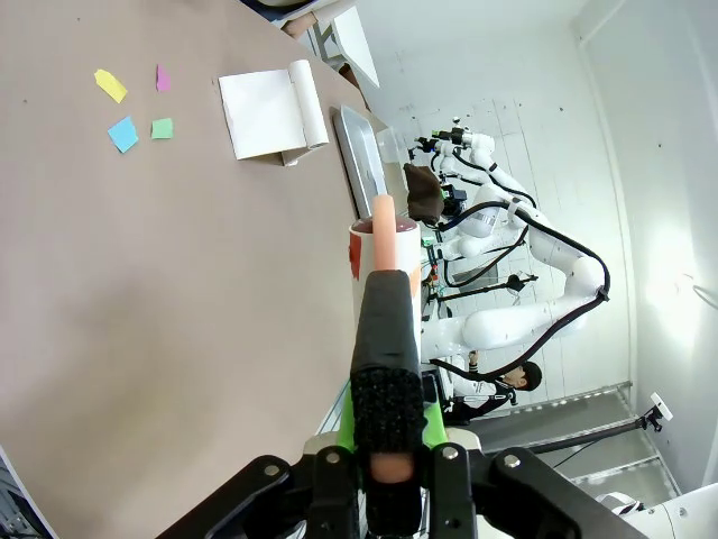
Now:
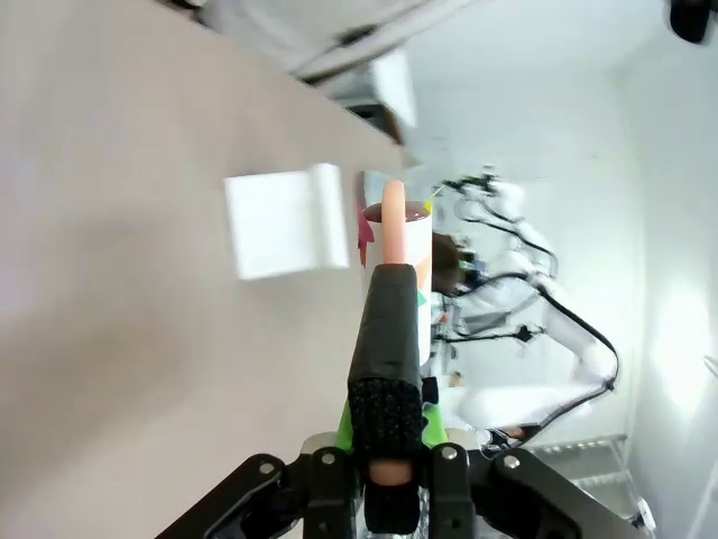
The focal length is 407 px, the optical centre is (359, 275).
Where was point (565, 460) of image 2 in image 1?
[574, 412]
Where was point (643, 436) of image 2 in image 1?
[647, 379]
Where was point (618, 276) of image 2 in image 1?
[601, 223]
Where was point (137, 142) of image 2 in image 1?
[148, 32]
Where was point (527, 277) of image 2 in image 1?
[508, 206]
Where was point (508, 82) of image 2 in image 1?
[470, 47]
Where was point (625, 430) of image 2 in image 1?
[629, 377]
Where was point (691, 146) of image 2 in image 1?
[655, 85]
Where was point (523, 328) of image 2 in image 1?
[513, 277]
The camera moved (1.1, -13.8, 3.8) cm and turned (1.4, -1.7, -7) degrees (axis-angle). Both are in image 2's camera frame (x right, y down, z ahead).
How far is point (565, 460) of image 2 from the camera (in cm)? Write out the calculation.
In image 1: (574, 412)
Lens distortion: too large to triangulate
Depth by eye: about 368.2 cm
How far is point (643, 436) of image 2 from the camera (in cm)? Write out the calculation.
In image 1: (647, 379)
Lens distortion: too large to triangulate
Depth by eye: about 310.4 cm
